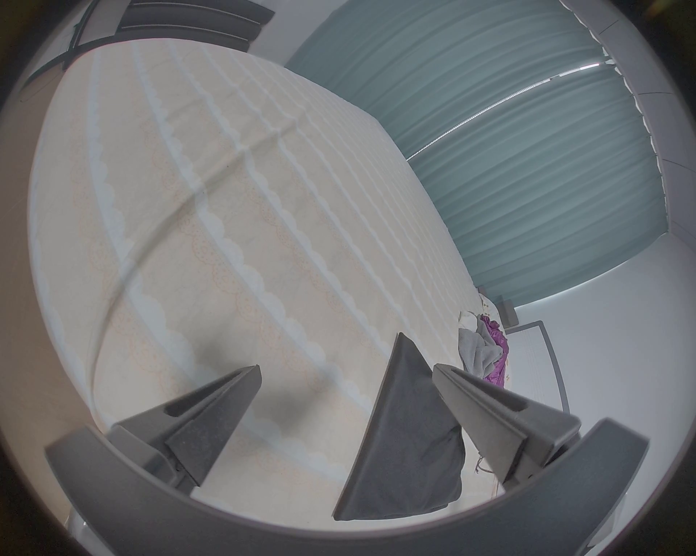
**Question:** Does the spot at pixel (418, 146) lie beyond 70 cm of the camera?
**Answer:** yep

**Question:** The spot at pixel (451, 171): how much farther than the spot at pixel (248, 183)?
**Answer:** 105 cm

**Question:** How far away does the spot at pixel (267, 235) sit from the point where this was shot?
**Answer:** 17 cm

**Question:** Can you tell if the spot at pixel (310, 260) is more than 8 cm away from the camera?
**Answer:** yep

